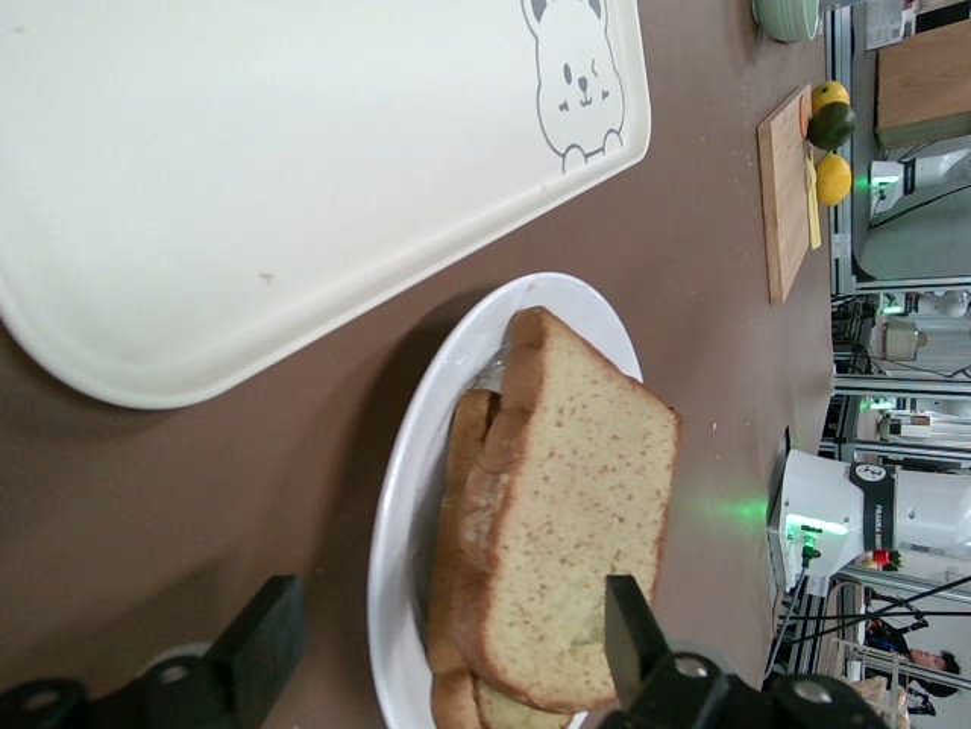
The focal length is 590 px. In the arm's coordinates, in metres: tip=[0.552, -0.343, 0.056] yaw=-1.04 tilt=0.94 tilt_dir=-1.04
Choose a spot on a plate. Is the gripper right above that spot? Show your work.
Plate: pixel (402, 539)
Spot straight below the gripper: (382, 569)
Error right in the picture ≈ 0.019 m
Error up in the picture ≈ 0.001 m
Picture right, in the arm's axes = (cos(yaw), sin(yaw)) = (cos(-1.04), sin(-1.04)) = (0.506, -0.862)
Picture up, in the arm's axes = (-sin(yaw), cos(yaw)) = (0.862, 0.506)
Move = error right * picture right + error up * picture up = 0.019 * (0.506, -0.862) + 0.001 * (0.862, 0.506) = (0.010, -0.016) m
Target = tip + move = (0.552, -0.343) + (0.010, -0.016) = (0.562, -0.359) m
Distance to move = sqrt(0.010^2 + (-0.016)^2) = 0.019 m
Lined up (within 0.02 m)? 0.019 < 0.02, so yes
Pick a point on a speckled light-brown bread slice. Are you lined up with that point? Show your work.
Speckled light-brown bread slice: pixel (568, 489)
Spot straight below the gripper: (382, 569)
Error right in the picture ≈ 0.078 m
Error up in the picture ≈ 0.009 m
Picture right, in the arm's axes = (cos(yaw), sin(yaw)) = (cos(-1.04), sin(-1.04)) = (0.506, -0.862)
Picture up, in the arm's axes = (-sin(yaw), cos(yaw)) = (0.862, 0.506)
Move = error right * picture right + error up * picture up = 0.078 * (0.506, -0.862) + 0.009 * (0.862, 0.506) = (0.047, -0.063) m
Target = tip + move = (0.552, -0.343) + (0.047, -0.063) = (0.599, -0.406) m
Distance to move = sqrt(0.047^2 + (-0.063)^2) = 0.079 m
Lined up (within 0.02 m)? 0.079 >= 0.02, so no
